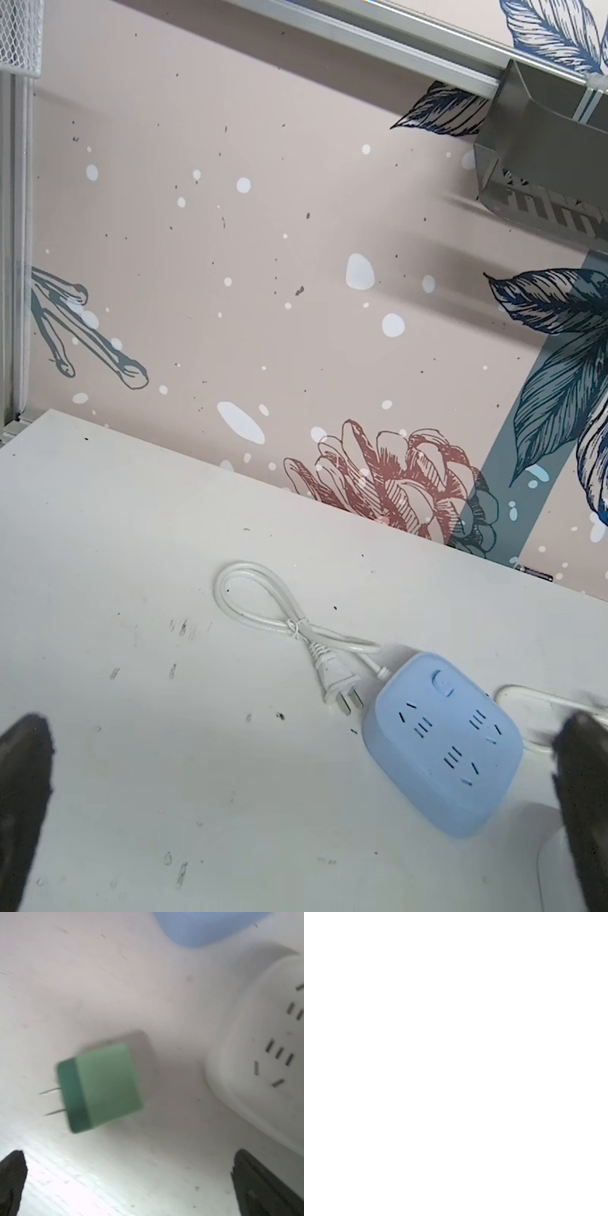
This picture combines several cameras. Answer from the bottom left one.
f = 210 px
> How far must the end effector move forward until its tips are level with the plug @ (103,1086), in centimeters?
3.4 cm
> teleop check: sideways distance from claw to the plug @ (103,1086), in centimeters?
left by 1.3 cm
> Please report the up or down distance, in the wrist camera image, between the gripper's pointing line and the plug @ (103,1086). In centimeters, please.
up by 1.2 cm
